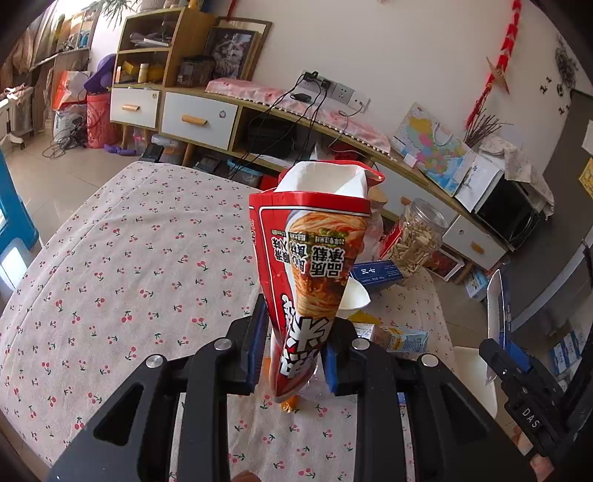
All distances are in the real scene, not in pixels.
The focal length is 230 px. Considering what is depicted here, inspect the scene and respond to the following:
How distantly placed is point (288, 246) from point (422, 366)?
6.1 centimetres

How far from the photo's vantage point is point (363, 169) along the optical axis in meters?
0.07

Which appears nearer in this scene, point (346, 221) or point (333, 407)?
point (346, 221)

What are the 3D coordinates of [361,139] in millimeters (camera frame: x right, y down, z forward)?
(268, -404, 781)

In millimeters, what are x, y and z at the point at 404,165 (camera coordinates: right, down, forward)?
(465, -329, 817)

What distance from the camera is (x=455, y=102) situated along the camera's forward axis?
73.0 cm

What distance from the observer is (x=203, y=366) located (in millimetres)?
63

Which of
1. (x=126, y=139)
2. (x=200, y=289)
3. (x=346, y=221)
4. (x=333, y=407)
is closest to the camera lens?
(x=346, y=221)

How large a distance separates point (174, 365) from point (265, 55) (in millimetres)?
1210

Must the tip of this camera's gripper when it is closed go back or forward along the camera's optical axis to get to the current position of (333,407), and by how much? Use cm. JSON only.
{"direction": "forward", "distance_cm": 8.9}

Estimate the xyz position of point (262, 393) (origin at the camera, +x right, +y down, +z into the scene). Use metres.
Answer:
(-0.032, 0.162, 0.210)

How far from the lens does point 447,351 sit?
334mm

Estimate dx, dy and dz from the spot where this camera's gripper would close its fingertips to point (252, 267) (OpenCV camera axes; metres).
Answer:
(-0.057, -0.003, 0.198)

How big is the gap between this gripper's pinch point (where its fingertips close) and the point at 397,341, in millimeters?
195

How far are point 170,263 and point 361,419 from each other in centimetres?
30.3

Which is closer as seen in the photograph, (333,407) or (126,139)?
(333,407)

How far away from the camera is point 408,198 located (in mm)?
855

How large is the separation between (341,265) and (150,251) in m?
0.31

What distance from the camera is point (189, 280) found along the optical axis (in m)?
0.28

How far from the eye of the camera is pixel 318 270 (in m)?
0.07

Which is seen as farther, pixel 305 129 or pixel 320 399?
pixel 305 129

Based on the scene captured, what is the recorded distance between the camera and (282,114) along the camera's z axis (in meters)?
0.75

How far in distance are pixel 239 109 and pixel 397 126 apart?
735mm

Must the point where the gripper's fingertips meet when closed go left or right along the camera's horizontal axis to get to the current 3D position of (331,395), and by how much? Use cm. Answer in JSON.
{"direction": "right", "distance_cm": 4.8}

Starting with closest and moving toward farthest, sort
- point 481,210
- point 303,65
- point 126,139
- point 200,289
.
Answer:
point 200,289 → point 481,210 → point 303,65 → point 126,139

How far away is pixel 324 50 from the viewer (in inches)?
29.73

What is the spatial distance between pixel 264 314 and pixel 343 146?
90.1 cm
